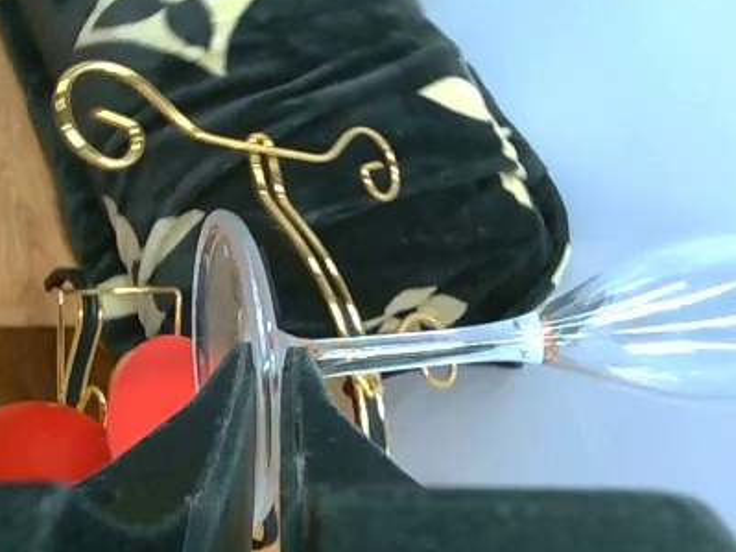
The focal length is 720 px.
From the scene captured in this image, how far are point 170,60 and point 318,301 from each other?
205 millimetres

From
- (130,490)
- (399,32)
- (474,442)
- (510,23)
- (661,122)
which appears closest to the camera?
(130,490)

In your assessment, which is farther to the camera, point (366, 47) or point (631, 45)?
point (631, 45)

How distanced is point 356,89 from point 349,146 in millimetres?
43

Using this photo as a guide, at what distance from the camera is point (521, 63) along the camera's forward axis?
27.10 inches

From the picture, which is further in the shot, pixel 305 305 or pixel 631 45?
pixel 631 45

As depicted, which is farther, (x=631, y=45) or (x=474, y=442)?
(x=474, y=442)

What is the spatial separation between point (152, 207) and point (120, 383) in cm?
29.2

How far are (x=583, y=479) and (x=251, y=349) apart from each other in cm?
63.0

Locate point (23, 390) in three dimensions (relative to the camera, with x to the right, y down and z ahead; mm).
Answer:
(-248, 82, 494)

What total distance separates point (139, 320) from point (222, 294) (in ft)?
1.41

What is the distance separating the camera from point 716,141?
2.022ft

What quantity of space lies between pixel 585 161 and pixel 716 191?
110 mm

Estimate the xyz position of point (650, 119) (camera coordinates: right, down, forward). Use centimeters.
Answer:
(24.2, -13.5, 64.0)

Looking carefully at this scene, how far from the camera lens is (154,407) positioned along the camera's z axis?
26.0 centimetres

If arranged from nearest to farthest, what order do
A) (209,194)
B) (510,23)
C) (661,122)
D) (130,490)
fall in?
1. (130,490)
2. (209,194)
3. (661,122)
4. (510,23)

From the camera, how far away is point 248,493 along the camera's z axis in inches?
3.91

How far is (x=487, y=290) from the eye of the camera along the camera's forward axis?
0.60 m

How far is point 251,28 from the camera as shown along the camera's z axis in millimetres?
501

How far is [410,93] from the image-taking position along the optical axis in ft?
1.73

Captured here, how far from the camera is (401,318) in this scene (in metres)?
0.60

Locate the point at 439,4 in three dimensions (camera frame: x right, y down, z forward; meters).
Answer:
(0.070, -0.270, 0.721)

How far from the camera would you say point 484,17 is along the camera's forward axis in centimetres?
70.2
